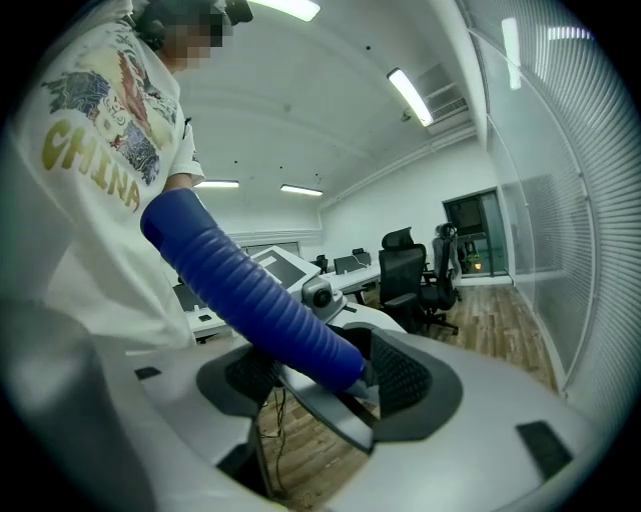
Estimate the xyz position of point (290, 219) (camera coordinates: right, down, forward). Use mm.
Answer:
(-1117, -1249, 4898)

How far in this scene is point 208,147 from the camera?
215.9 centimetres

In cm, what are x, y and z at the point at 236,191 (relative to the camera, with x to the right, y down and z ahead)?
(-250.6, -187.6, 378.1)

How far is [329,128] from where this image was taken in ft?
8.239

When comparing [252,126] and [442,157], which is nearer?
[252,126]

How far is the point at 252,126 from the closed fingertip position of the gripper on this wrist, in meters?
3.371

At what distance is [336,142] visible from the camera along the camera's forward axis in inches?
115.41

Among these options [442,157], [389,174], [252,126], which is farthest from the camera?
[389,174]

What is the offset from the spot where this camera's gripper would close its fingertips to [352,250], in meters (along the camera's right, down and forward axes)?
(0.894, -0.256, 4.690)

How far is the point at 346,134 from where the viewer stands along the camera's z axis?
8.931 ft

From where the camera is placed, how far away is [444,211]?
107.19 inches

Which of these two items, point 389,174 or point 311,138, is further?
point 389,174

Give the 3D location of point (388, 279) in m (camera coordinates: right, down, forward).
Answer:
(0.604, 0.216, 1.365)

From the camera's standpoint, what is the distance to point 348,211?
184.02 inches

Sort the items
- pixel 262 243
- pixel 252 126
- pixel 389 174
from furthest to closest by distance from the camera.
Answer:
pixel 262 243 → pixel 389 174 → pixel 252 126

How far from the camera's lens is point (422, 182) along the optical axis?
2.931 meters

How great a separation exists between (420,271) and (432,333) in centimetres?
98.9

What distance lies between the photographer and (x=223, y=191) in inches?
139.83

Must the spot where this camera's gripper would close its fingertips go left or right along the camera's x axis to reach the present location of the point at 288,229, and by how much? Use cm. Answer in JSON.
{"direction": "left", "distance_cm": 115.0}

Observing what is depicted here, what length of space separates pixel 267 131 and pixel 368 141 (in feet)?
7.343

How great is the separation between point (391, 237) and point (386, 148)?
3403 mm

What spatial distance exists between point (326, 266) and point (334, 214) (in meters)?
1.822

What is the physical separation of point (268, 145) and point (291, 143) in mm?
491

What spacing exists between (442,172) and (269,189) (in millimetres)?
4654

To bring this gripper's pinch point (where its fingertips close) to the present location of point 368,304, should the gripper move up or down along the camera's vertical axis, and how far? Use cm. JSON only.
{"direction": "down", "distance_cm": 99.9}

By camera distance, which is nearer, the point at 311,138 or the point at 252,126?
the point at 252,126

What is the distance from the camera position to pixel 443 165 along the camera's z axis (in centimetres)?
248.2
